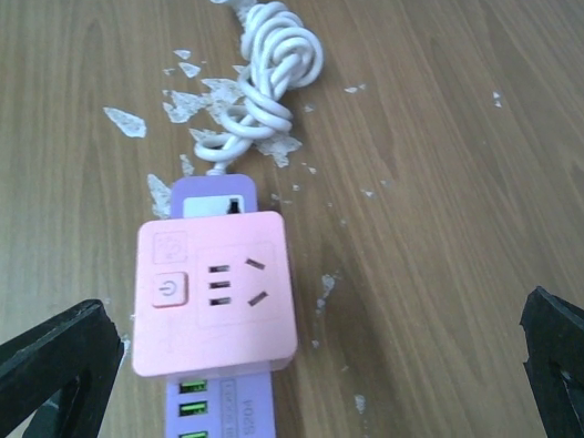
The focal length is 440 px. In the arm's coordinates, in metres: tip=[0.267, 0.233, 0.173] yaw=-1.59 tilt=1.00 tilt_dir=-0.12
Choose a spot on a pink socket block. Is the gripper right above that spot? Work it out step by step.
Pink socket block: pixel (214, 309)
Spot straight below the gripper: (289, 365)
Gap right in the picture: about -0.029 m
Gap up in the picture: about 0.018 m
Picture right, in the arm's axes = (cos(yaw), sin(yaw)) = (cos(-1.59), sin(-1.59)) = (-0.019, -1.000)
Picture up, in the arm's axes = (-sin(yaw), cos(yaw)) = (1.000, -0.019)
Move = gap right * picture right + gap up * picture up = -0.029 * (-0.019, -1.000) + 0.018 * (1.000, -0.019) = (0.019, 0.029) m
Goal = tip + move = (0.267, 0.233) + (0.019, 0.029) = (0.286, 0.262) m
Length of the move = sqrt(0.019^2 + 0.029^2) = 0.035 m
Lined up (within 0.02 m)? 0.035 >= 0.02, so no
